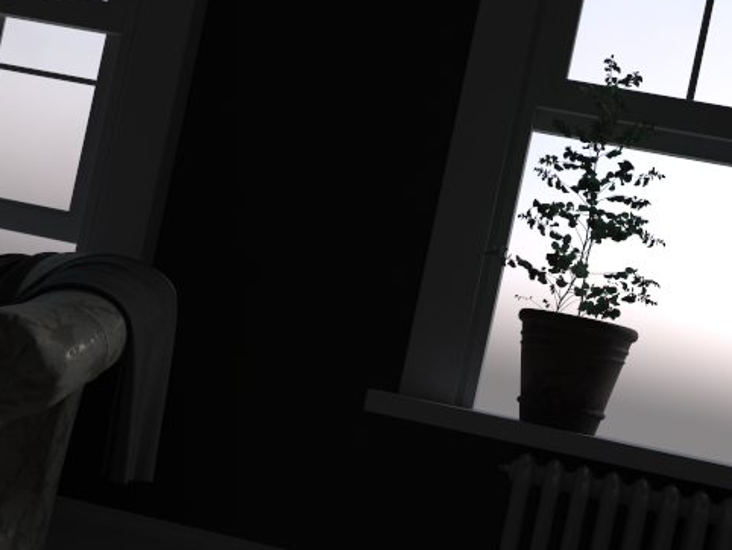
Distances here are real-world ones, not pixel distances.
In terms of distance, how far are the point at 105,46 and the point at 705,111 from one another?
2.00 m

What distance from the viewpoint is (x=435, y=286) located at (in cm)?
429

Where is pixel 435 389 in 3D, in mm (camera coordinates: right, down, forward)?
(219, 364, 4260)

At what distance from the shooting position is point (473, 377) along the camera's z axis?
14.0ft

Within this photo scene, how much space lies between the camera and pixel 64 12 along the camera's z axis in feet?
15.1

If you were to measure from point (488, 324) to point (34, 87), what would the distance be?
1.78m

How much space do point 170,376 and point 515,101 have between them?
146 cm

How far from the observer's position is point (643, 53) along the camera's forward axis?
4.32 meters

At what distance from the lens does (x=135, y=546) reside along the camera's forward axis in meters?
4.48

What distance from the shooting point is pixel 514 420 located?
4061 millimetres

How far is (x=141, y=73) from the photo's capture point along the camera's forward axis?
4.51 meters

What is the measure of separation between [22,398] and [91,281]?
48 cm

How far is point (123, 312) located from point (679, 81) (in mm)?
2036

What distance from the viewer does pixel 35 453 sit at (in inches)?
130

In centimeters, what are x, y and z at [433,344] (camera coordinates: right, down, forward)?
(21, 22, 427)

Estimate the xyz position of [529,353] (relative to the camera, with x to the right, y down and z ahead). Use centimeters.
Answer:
(50, 24, 411)

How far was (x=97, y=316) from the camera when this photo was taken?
309 cm

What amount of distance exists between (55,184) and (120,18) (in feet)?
1.98
